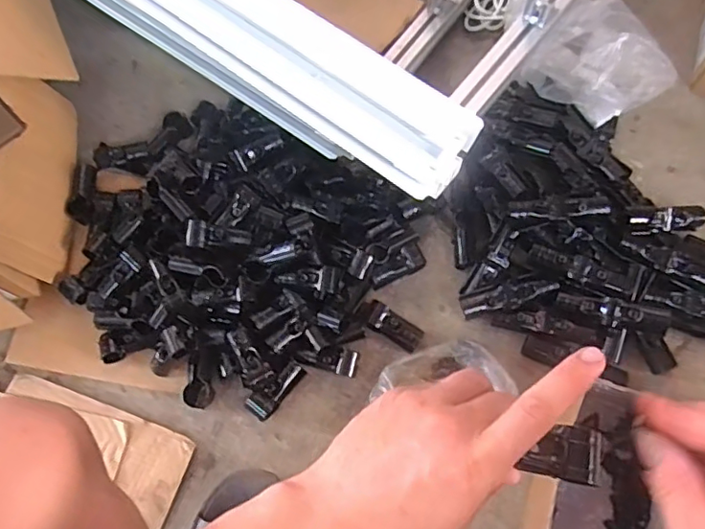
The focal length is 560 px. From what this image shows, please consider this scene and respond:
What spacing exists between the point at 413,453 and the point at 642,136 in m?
0.778

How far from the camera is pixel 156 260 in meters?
0.725

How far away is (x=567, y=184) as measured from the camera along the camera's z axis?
80.3 centimetres

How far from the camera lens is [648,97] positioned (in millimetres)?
802

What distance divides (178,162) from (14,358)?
347 millimetres

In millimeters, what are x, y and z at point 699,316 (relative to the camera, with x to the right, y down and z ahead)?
(450, 68, 727)

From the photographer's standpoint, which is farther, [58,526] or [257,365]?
[257,365]

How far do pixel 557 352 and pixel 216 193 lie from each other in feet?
1.633

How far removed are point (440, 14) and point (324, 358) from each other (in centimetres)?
59.1

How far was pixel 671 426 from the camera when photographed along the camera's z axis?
0.284 metres

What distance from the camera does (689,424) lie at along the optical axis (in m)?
0.277

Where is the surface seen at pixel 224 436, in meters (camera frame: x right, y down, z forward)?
(-0.162, 0.218, 0.710)

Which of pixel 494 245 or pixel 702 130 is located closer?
pixel 494 245

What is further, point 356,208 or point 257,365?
point 356,208

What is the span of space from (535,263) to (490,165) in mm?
153

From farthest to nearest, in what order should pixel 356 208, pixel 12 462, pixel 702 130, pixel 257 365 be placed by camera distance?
pixel 702 130 → pixel 356 208 → pixel 257 365 → pixel 12 462

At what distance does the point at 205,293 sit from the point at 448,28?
0.607m

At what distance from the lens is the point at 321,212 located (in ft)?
2.500

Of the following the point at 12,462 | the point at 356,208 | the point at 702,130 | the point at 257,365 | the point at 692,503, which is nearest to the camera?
the point at 692,503

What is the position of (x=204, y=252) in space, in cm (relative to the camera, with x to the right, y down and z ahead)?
(-18.9, -1.5, 71.8)

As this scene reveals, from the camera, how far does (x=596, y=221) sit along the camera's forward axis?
0.767 meters

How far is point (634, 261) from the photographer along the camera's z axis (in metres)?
0.739

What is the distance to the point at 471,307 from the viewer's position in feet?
2.409
